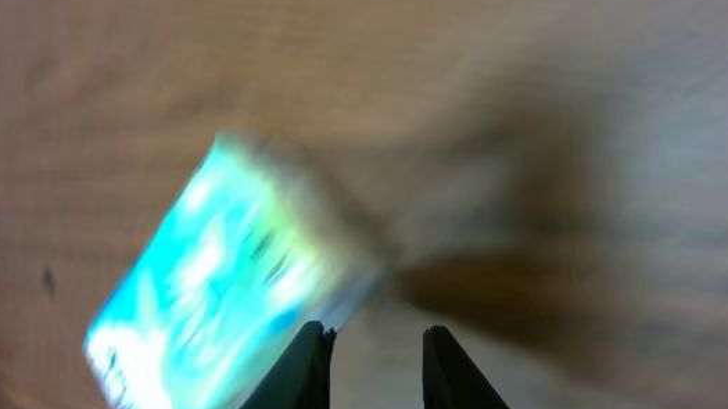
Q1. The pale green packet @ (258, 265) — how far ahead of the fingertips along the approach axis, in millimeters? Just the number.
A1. 32

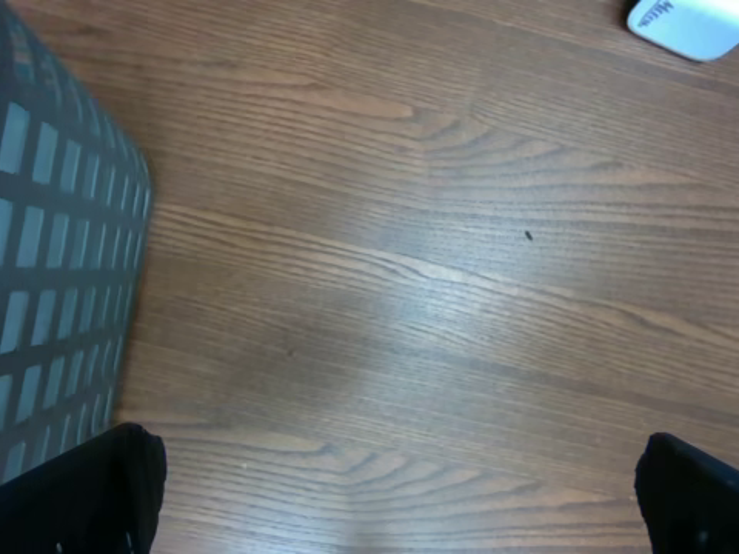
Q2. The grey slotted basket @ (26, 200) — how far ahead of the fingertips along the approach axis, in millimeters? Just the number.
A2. 130

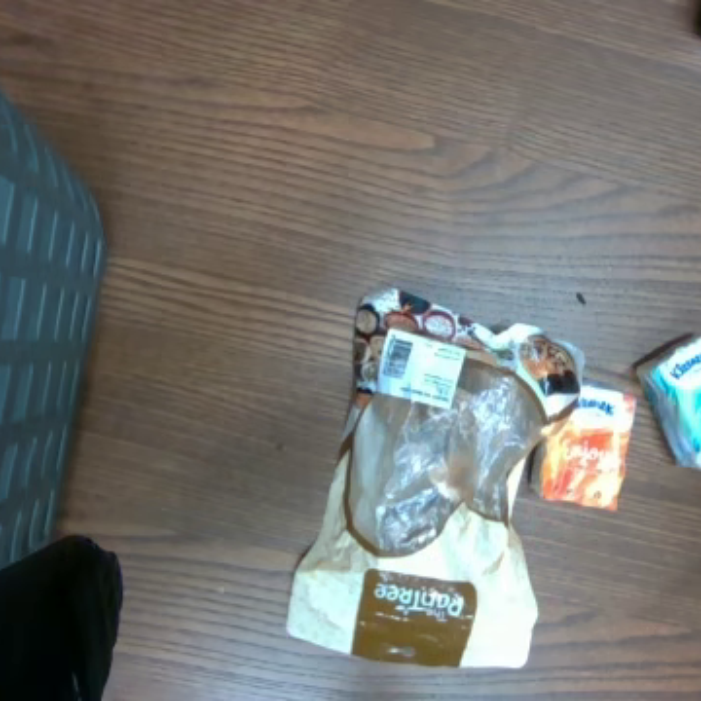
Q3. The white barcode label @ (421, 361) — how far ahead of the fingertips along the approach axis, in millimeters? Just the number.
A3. 268

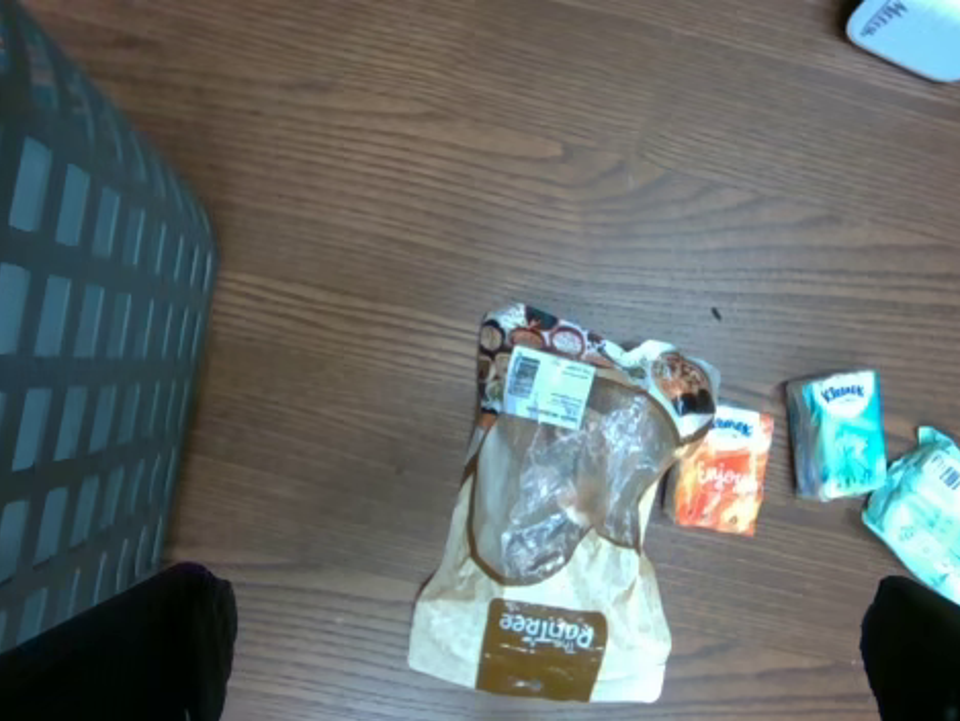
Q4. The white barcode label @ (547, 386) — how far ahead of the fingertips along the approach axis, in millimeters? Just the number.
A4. 265

